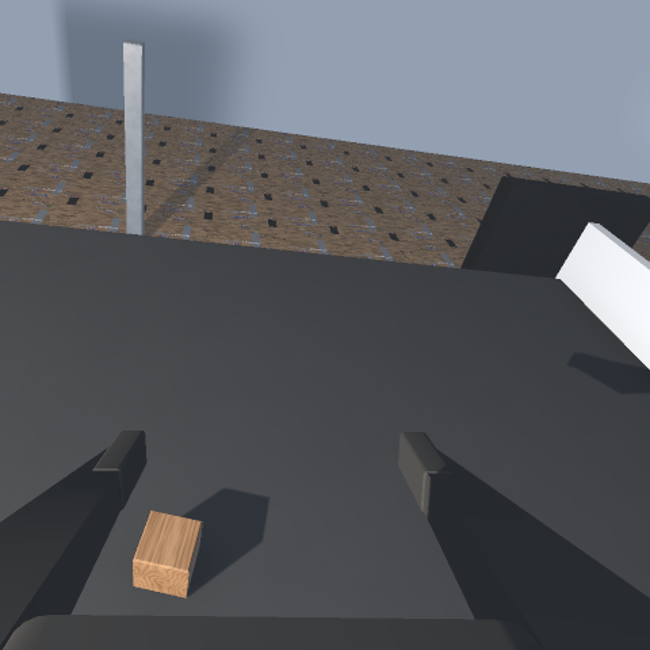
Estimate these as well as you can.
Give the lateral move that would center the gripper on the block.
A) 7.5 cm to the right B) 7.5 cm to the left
B) 7.5 cm to the left
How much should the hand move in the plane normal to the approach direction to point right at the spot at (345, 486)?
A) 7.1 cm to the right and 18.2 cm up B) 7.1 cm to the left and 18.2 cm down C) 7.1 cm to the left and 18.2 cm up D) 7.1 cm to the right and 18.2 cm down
D) 7.1 cm to the right and 18.2 cm down
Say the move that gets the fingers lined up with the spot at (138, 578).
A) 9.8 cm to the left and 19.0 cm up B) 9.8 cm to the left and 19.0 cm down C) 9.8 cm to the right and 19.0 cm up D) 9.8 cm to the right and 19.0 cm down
B) 9.8 cm to the left and 19.0 cm down
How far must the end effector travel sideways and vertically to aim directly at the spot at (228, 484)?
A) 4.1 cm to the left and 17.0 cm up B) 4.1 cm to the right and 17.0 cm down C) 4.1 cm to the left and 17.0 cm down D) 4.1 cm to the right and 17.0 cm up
C) 4.1 cm to the left and 17.0 cm down
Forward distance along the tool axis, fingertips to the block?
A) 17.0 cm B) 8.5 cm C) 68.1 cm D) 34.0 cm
A) 17.0 cm
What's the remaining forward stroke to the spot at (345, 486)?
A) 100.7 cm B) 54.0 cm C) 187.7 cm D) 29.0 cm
D) 29.0 cm
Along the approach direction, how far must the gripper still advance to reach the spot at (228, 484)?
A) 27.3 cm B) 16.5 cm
A) 27.3 cm
